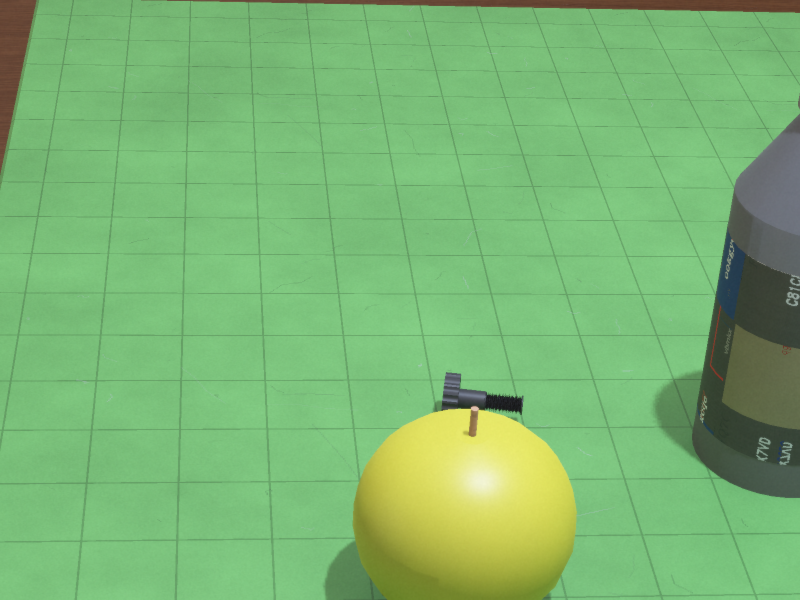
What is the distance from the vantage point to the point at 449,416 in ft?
1.977

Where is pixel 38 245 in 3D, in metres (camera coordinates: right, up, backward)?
(-0.160, 0.024, -0.813)

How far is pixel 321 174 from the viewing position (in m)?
0.885

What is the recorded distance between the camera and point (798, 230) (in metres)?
0.631

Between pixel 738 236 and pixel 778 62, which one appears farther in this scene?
pixel 778 62

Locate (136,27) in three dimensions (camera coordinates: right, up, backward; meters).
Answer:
(-0.146, 0.151, -1.022)

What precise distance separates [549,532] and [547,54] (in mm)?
488

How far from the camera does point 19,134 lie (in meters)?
0.903

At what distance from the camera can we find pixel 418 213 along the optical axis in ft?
2.813

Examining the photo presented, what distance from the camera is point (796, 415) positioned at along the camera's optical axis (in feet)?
2.185

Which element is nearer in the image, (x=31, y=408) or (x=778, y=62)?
(x=31, y=408)

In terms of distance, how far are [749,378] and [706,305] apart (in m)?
0.137

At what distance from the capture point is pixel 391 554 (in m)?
0.582

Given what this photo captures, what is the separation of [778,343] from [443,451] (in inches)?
5.61

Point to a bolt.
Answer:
[475,397]

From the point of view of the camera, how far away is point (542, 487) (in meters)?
0.585

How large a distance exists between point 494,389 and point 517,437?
0.463 feet
